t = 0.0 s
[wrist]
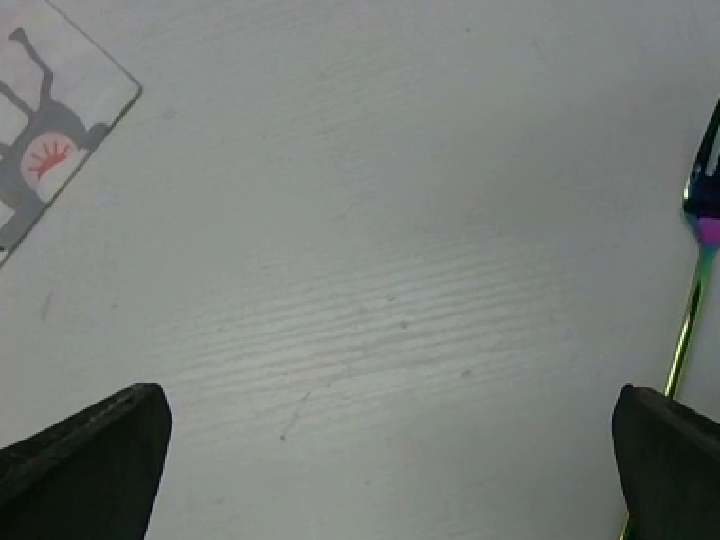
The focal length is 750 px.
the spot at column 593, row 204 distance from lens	27 cm.
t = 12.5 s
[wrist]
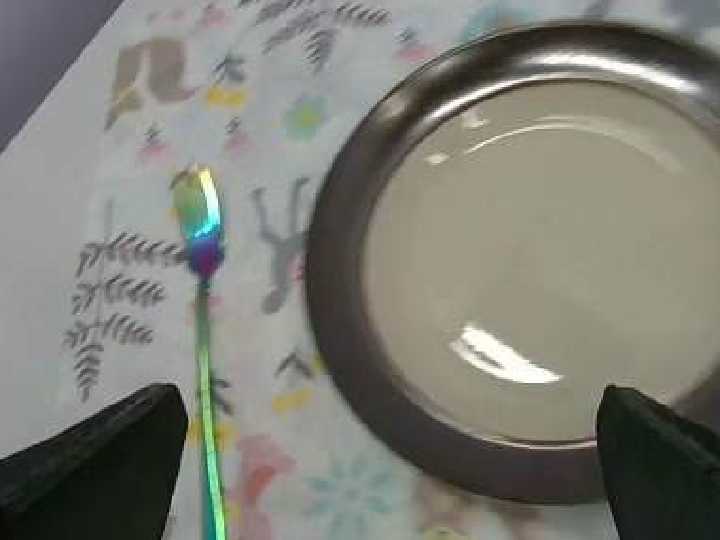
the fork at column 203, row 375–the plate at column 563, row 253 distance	19 cm.
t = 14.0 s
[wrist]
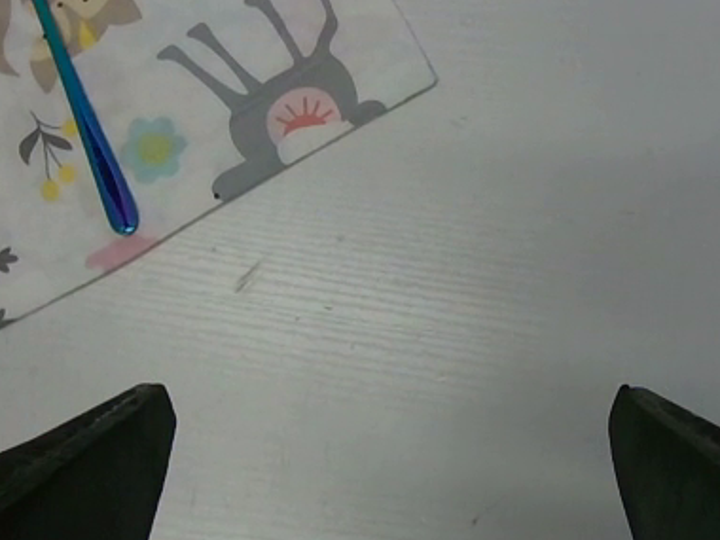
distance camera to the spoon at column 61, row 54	30 cm.
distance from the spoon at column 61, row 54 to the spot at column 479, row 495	23 cm.
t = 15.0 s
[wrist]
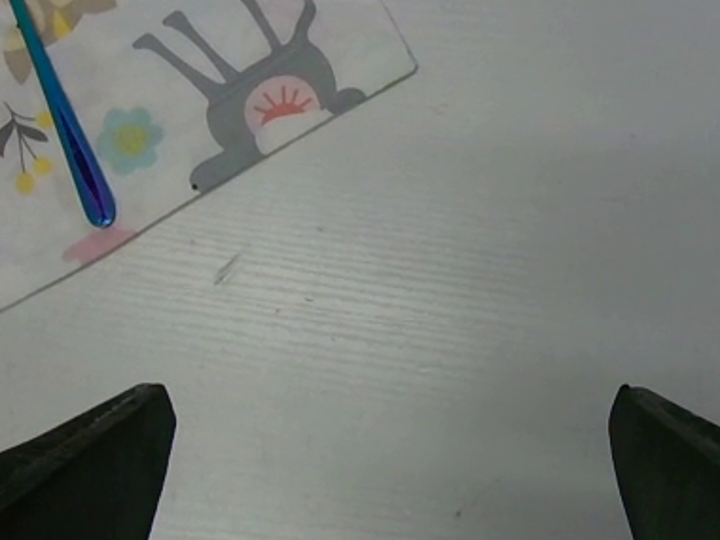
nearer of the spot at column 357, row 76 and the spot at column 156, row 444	The spot at column 156, row 444.
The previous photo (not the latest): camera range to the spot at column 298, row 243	28 cm.
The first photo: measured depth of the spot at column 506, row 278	27 cm.
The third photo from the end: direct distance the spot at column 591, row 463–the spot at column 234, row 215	23 cm.
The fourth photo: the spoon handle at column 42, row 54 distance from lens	29 cm.
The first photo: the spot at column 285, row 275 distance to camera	29 cm.
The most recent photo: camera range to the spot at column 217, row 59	28 cm.
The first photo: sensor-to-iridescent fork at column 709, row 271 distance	25 cm.
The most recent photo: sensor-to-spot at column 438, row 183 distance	27 cm.
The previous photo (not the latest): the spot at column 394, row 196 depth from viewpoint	27 cm.
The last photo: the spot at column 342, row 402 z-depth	26 cm.
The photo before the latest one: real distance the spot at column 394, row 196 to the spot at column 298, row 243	4 cm.
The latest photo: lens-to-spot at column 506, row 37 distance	27 cm.
